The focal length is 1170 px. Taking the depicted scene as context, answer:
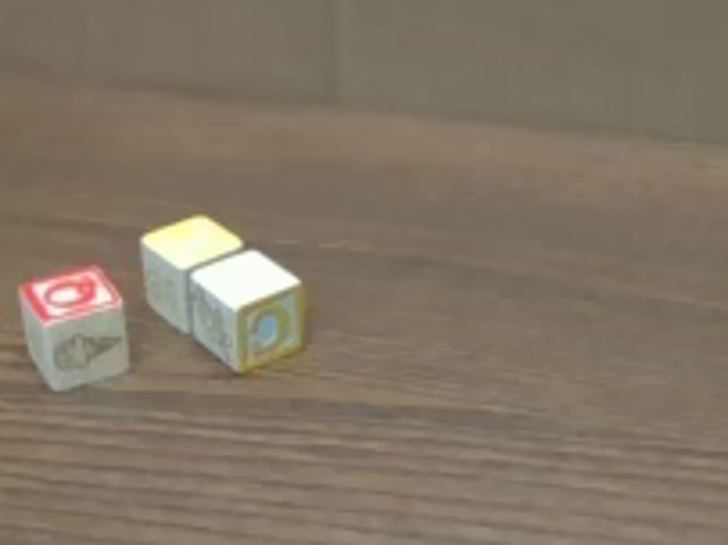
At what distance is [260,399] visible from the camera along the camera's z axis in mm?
409

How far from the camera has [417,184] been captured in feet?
1.817

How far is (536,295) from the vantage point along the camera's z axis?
1.544 ft

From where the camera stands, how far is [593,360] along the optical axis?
1.412 feet

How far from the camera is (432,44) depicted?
0.609m

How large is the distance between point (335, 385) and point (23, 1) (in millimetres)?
357

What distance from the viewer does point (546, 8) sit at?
585 mm

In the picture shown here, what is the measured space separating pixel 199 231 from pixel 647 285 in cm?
18.2

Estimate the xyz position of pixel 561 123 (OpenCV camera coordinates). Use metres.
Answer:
(0.102, -0.076, 0.610)

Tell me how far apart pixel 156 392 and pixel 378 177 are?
192 millimetres

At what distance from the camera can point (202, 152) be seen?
0.584m

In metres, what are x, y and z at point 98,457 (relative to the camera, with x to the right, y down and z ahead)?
(-0.087, 0.061, 0.381)

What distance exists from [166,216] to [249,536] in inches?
8.38

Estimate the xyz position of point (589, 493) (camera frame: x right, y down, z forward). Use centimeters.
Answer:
(7.2, 7.0, 36.6)

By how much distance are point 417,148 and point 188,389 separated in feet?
0.732

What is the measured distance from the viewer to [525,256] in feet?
1.630

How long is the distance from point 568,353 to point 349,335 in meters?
0.083

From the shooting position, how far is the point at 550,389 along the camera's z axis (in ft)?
1.360
